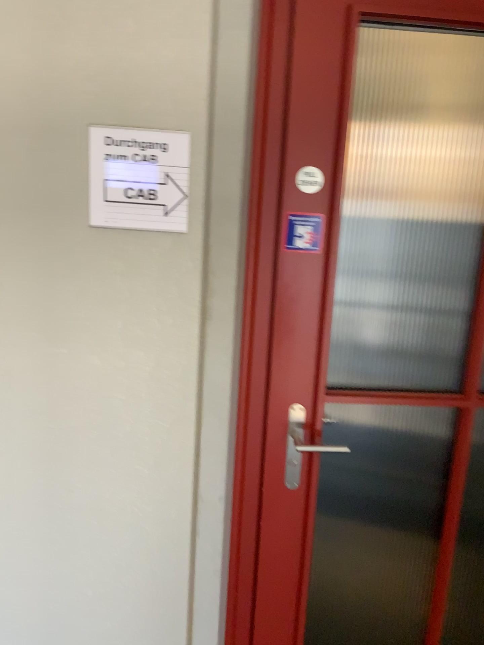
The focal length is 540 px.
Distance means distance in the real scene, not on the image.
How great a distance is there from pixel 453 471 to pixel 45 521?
3.45 feet

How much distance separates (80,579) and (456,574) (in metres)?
1.02

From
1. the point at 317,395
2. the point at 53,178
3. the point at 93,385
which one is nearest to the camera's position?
the point at 53,178

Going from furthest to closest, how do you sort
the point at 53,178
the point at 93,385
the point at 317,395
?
the point at 317,395 → the point at 93,385 → the point at 53,178

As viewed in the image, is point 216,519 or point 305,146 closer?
point 305,146

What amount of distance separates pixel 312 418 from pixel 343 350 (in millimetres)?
2557

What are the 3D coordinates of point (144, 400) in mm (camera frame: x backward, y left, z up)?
(-1289, 232, -203)

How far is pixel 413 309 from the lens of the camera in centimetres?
395

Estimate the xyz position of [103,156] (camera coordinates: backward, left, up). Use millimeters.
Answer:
(-1158, 295, 341)

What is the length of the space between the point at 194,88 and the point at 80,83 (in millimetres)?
236

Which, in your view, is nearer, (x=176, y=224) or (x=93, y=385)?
(x=176, y=224)

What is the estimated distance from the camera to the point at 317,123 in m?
1.23

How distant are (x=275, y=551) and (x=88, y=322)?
2.61ft

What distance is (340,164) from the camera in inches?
49.4

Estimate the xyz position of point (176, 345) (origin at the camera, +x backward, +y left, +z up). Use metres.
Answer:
(-1.26, 0.15, -0.07)

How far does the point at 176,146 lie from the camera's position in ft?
3.81

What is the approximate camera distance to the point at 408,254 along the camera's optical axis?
14.0 ft

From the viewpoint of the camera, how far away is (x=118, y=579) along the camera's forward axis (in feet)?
4.53

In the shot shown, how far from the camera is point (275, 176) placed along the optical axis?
4.11ft

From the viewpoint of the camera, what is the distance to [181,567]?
4.54 ft

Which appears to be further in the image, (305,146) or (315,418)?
(315,418)

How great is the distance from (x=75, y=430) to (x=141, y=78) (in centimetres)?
81

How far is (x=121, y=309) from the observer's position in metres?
1.23
